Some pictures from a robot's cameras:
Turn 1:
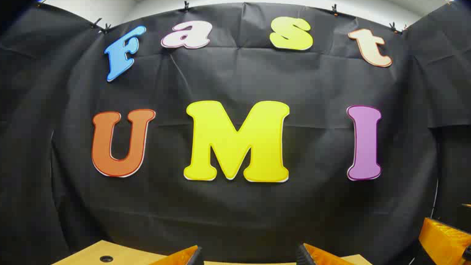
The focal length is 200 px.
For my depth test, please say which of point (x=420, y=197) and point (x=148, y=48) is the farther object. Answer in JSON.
{"value": "point (x=148, y=48)"}
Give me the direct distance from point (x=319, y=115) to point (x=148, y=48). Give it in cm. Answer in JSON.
{"value_cm": 75.3}
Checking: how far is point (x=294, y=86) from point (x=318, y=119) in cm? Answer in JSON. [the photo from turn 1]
{"value_cm": 15.0}
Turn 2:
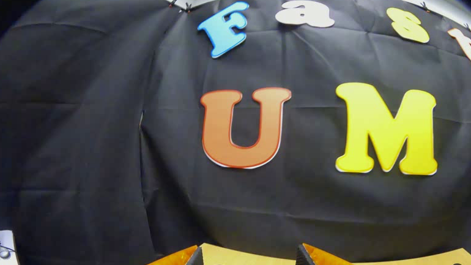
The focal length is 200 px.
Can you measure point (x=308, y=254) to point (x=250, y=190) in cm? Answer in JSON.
{"value_cm": 46.0}
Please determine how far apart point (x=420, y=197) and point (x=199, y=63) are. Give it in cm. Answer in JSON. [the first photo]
{"value_cm": 102.3}
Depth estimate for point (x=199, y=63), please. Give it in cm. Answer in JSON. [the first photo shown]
{"value_cm": 66.4}
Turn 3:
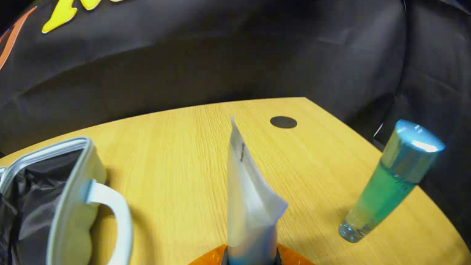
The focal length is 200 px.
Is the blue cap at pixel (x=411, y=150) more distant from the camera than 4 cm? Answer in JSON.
{"value": true}
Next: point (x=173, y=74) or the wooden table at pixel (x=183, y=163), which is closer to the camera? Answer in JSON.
{"value": "wooden table at pixel (x=183, y=163)"}
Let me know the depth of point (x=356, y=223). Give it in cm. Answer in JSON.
{"value_cm": 12.8}
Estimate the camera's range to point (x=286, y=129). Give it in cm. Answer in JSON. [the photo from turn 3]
{"value_cm": 33.9}
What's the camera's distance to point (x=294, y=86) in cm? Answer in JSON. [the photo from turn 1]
{"value_cm": 61.3}
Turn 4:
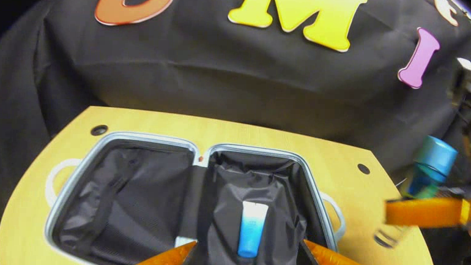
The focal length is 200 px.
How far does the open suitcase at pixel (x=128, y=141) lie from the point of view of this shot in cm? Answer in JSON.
{"value_cm": 37.7}
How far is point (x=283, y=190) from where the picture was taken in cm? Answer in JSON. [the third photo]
{"value_cm": 20.9}
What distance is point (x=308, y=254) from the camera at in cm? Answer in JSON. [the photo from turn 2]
{"value_cm": 10.1}
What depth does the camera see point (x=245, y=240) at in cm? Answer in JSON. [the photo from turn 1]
{"value_cm": 50.5}
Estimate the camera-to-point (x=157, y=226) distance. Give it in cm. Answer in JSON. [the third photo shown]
{"value_cm": 16.8}
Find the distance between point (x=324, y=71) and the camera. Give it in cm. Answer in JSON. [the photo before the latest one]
{"value_cm": 44.9}
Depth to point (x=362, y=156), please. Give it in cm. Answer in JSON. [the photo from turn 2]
{"value_cm": 43.6}
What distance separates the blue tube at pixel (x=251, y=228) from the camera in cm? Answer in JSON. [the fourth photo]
{"value_cm": 29.2}
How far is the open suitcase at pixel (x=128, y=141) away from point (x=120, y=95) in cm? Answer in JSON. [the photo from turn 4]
{"value_cm": 26.8}
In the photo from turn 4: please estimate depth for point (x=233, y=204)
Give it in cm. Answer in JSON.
{"value_cm": 34.0}
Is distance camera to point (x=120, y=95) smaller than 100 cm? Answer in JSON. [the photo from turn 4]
{"value": true}
